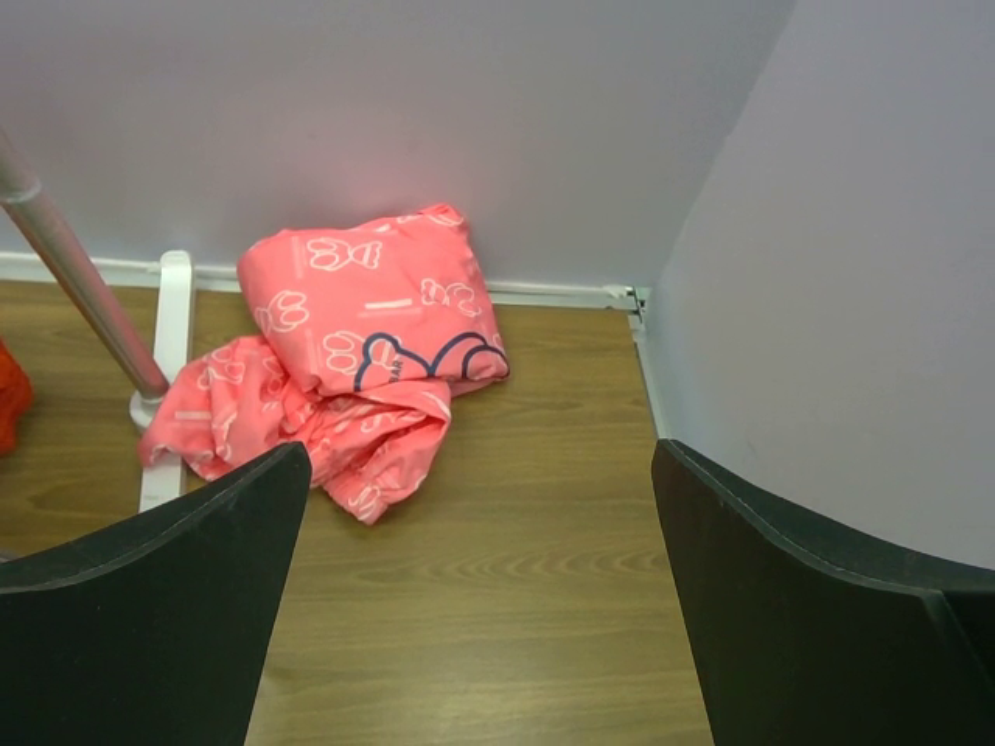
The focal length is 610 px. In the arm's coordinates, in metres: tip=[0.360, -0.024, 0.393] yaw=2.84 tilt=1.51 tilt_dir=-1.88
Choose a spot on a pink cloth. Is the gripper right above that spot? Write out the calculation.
Pink cloth: at (375, 314)
Spot straight below the gripper: (423, 705)
Error right in the picture ≈ -0.066 m
Error up in the picture ≈ 0.300 m
Picture right, in the arm's axes = (cos(yaw), sin(yaw)) = (cos(2.84), sin(2.84)) = (-0.955, 0.297)
Picture up, in the arm's axes = (-sin(yaw), cos(yaw)) = (-0.297, -0.955)
Move = error right * picture right + error up * picture up = -0.066 * (-0.955, 0.297) + 0.300 * (-0.297, -0.955) = (-0.026, -0.306) m
New position = tip + move = (0.360, -0.024) + (-0.026, -0.306) = (0.334, -0.330) m
Length of the move = sqrt((-0.026)^2 + (-0.306)^2) = 0.307 m
Lined up (within 0.02 m)? 0.307 >= 0.02, so no
